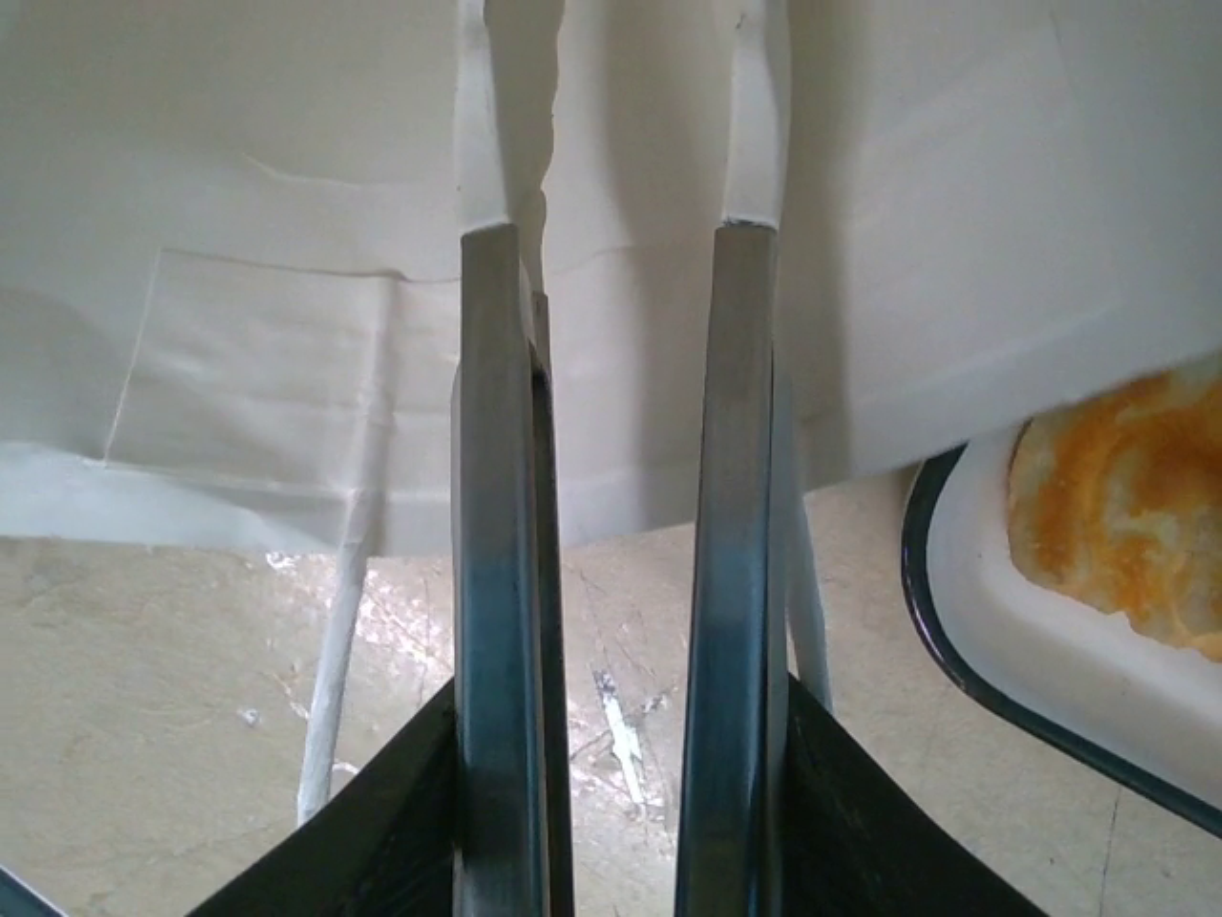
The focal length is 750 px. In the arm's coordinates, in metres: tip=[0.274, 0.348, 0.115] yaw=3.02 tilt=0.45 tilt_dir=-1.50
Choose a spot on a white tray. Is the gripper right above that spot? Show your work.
White tray: at (993, 612)
Where the gripper would land: (661, 558)
Gap right in the picture: about 0.083 m
Gap up in the picture: about -0.012 m
Picture right, in the arm's axes = (cos(yaw), sin(yaw)) = (cos(3.02), sin(3.02)) = (-0.993, 0.121)
Picture up, in the arm's axes = (-sin(yaw), cos(yaw)) = (-0.121, -0.993)
Move = gap right * picture right + gap up * picture up = 0.083 * (-0.993, 0.121) + (-0.012) * (-0.121, -0.993) = (-0.081, 0.022) m
Target = tip + move = (0.274, 0.348) + (-0.081, 0.022) = (0.193, 0.370) m
Length of the move = sqrt((-0.081)^2 + 0.022^2) = 0.084 m
Lined up (within 0.02 m)? 0.084 >= 0.02, so no
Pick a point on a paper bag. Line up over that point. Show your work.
Paper bag: at (251, 287)
Where the gripper would land: (661, 558)
Gap right in the picture: about -0.111 m
Gap up in the picture: about 0.074 m
Picture right, in the arm's axes = (cos(yaw), sin(yaw)) = (cos(3.02), sin(3.02)) = (-0.993, 0.121)
Picture up, in the arm's axes = (-sin(yaw), cos(yaw)) = (-0.121, -0.993)
Move = gap right * picture right + gap up * picture up = -0.111 * (-0.993, 0.121) + 0.074 * (-0.121, -0.993) = (0.101, -0.087) m
Target = tip + move = (0.274, 0.348) + (0.101, -0.087) = (0.375, 0.261) m
Length of the move = sqrt(0.101^2 + (-0.087)^2) = 0.133 m
Lined up to begin with (within 0.02 m)? 0.133 >= 0.02, so no
